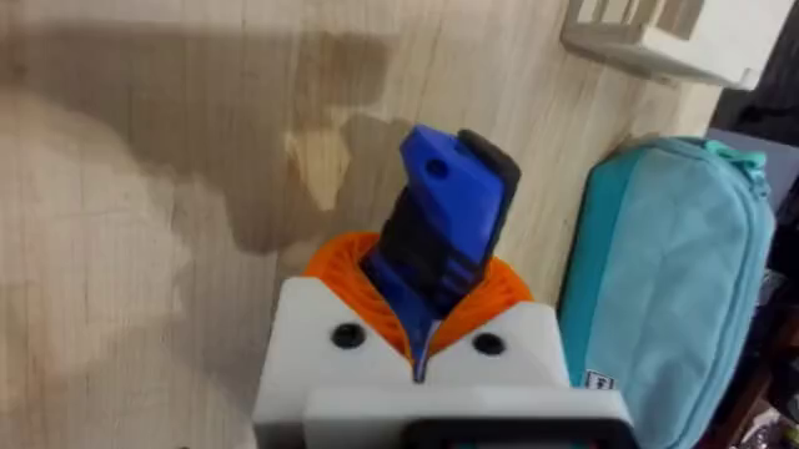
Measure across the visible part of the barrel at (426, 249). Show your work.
Real span ≈ 4.1 cm
Opposite edges: (381, 233), (485, 271)
Span in the image = √((485 - 381)² + (271 - 233)²) = 111 px
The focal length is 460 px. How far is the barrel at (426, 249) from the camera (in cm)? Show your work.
Depth = focal length · real span / span in the image = 460 · 4.1 / 111 = 17.0 cm
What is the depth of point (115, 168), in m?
0.18
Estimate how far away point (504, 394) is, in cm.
11.3
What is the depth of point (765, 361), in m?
0.96
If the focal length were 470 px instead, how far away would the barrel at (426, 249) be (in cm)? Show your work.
Depth = focal length · real span / span in the image = 470 · 4.1 / 111 = 17.4 cm
